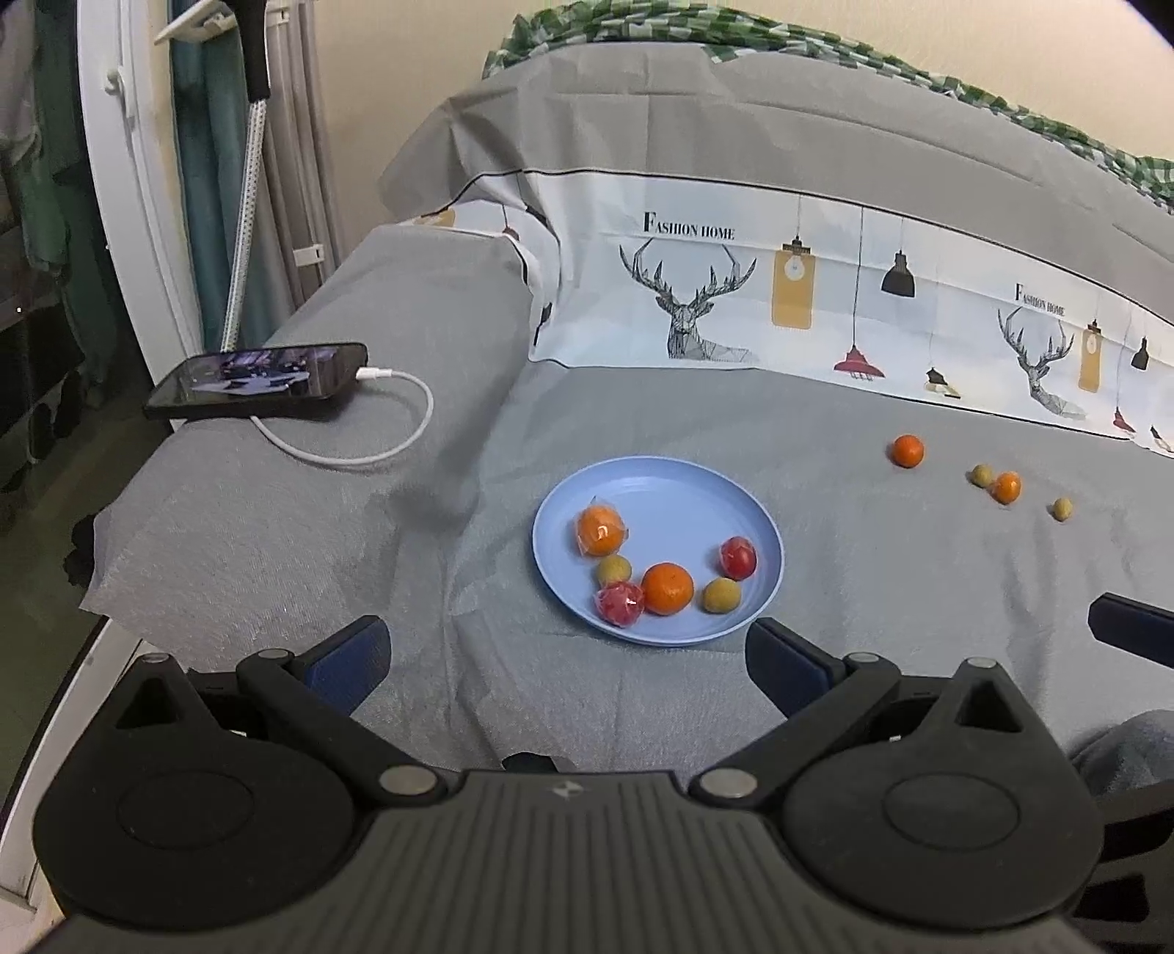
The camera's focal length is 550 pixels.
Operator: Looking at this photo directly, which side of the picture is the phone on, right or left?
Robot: Left.
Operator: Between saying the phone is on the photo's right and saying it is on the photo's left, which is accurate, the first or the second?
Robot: The second.
